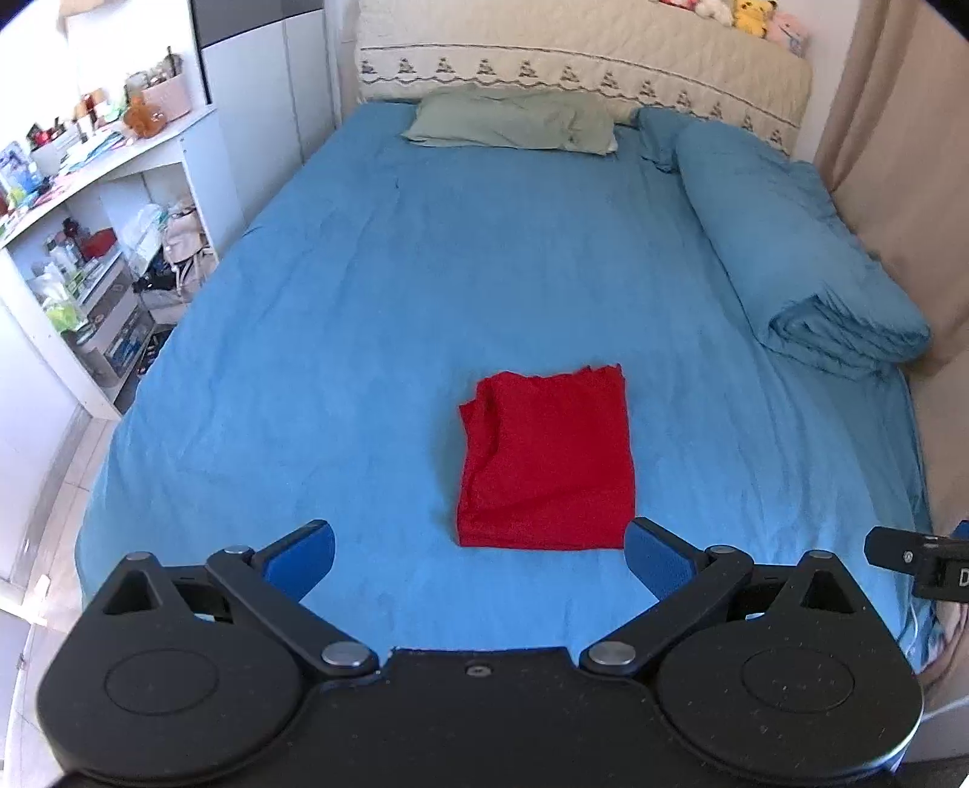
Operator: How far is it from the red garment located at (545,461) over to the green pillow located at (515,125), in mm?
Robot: 1154mm
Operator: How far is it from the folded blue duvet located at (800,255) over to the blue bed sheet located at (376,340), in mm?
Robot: 818mm
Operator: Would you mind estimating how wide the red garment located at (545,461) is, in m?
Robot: 0.223m
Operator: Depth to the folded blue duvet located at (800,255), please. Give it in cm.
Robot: 67.1cm
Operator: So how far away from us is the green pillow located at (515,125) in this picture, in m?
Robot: 1.194m
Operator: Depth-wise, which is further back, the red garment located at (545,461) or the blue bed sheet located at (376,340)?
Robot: the blue bed sheet
